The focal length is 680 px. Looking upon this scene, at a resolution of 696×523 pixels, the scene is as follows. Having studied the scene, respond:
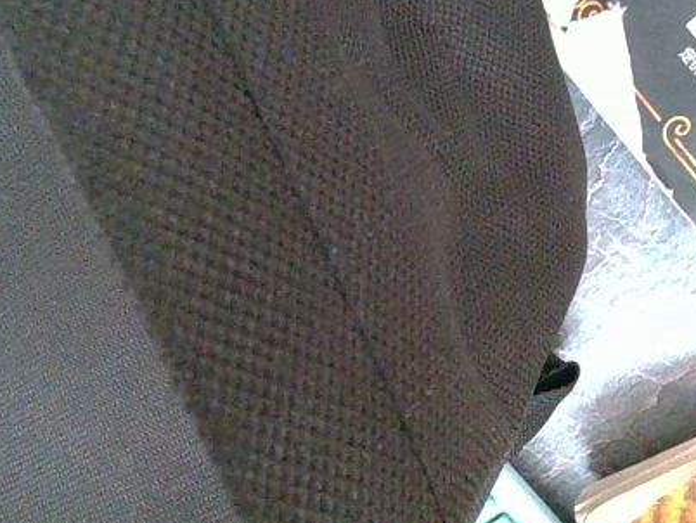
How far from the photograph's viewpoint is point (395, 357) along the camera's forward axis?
0.070 meters

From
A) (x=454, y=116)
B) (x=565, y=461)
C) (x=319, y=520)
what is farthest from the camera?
(x=565, y=461)

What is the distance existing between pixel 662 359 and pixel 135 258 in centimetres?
16.4

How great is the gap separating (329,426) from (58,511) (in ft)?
0.463

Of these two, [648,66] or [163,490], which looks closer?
[648,66]

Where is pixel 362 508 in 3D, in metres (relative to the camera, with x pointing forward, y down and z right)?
(0.063, 0.023, 0.001)

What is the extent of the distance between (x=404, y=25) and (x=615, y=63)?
0.056 m

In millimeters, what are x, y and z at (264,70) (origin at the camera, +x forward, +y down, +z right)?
(69, -19, -8)

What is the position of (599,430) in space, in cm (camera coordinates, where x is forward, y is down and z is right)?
(19.4, 5.0, 7.4)

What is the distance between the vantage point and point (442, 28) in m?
0.134

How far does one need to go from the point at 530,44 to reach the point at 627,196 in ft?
0.181

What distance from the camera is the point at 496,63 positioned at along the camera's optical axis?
0.137 m

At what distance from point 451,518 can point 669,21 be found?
0.129 metres

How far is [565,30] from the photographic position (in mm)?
157

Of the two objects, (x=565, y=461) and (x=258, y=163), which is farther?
(x=565, y=461)

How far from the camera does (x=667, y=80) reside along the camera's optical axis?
0.501ft

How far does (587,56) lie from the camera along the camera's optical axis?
0.515 ft

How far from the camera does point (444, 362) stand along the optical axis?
0.075m

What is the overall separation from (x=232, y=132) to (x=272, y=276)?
14mm

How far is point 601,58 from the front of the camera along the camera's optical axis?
0.512 ft

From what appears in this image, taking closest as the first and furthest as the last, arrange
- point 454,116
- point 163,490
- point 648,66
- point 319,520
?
1. point 319,520
2. point 454,116
3. point 648,66
4. point 163,490

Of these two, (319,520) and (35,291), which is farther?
(35,291)

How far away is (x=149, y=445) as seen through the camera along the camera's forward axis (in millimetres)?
174
